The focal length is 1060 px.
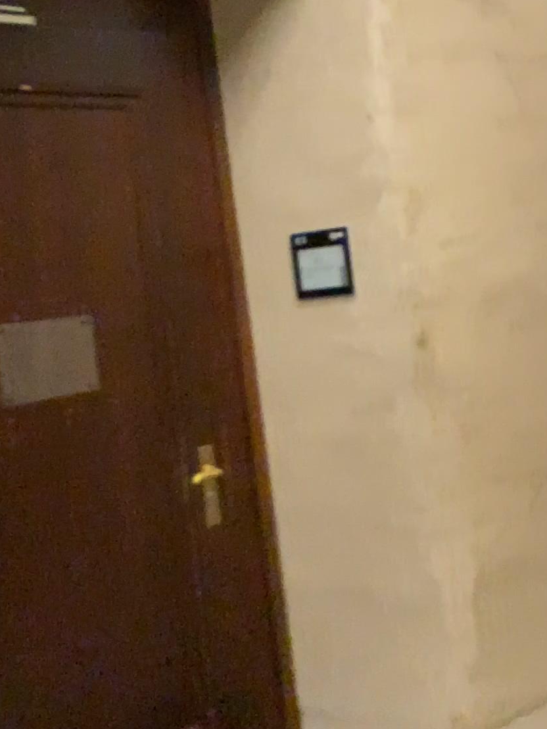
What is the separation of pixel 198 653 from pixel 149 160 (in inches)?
58.5

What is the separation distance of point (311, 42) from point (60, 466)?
1.45 metres

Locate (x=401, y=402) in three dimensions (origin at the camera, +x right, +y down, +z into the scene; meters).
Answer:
(0.37, 0.11, 3.12)

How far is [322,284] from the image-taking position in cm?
320

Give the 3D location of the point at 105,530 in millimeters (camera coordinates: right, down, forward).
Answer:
(-478, 468, 3042)

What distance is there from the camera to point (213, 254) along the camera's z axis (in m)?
3.35

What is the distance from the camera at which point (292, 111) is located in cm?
319

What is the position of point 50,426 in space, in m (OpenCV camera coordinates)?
(-0.61, 0.17, 2.93)

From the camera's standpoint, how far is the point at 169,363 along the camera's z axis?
3.21 m

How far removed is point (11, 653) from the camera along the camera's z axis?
2829 millimetres

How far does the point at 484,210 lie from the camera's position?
332 cm

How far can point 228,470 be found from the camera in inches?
132

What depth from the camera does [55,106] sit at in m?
2.95

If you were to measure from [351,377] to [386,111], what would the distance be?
0.79m

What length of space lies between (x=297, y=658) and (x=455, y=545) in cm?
68

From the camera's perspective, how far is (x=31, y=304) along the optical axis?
9.46ft
